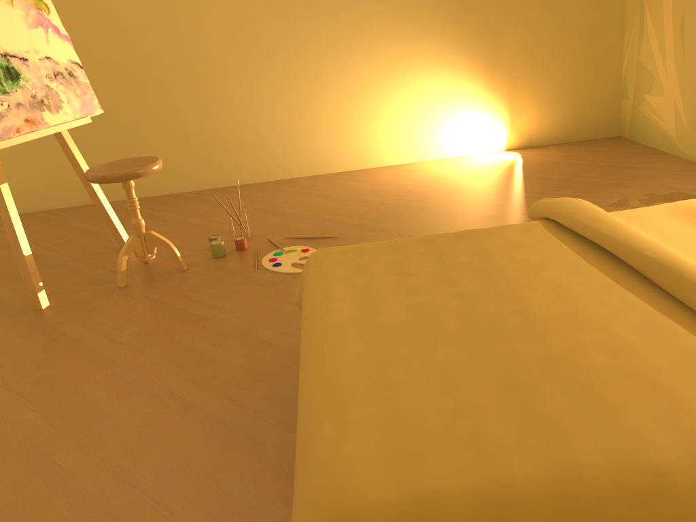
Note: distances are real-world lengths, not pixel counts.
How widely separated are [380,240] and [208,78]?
6.75 ft

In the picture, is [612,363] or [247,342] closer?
[612,363]

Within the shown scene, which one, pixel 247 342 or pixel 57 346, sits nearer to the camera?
pixel 247 342

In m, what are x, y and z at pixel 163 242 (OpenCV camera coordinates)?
(-0.90, -0.09, 2.93)

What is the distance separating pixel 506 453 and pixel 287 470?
0.80 m

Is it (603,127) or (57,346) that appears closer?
(57,346)

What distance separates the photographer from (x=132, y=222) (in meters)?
2.89

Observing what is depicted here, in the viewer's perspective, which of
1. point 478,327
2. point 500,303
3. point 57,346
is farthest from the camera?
point 57,346

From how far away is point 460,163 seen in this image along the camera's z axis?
14.4 feet

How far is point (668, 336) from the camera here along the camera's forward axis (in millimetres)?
1126

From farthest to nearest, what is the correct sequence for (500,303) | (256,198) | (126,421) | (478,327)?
(256,198) → (126,421) → (500,303) → (478,327)

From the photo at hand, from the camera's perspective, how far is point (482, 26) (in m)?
4.26

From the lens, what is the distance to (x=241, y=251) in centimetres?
314

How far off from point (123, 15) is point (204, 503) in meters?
3.67

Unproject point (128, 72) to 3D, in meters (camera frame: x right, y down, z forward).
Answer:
(-1.54, -1.32, 4.23)

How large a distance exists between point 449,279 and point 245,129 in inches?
129

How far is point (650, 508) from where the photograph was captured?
80cm

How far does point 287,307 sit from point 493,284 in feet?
3.87

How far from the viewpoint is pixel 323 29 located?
4.21 metres

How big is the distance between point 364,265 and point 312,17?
3.07m

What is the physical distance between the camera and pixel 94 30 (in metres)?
4.12

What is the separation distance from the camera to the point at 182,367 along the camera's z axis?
209cm

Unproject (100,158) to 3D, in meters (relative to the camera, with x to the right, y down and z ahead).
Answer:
(-1.82, -0.75, 4.43)
